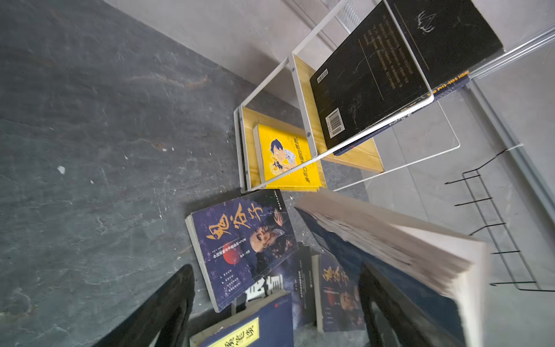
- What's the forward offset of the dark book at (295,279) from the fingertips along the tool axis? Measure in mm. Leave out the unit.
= 216
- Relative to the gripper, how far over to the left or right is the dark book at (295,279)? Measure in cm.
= 4.1 right
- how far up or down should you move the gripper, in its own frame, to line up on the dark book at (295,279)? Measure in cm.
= 31.7 down
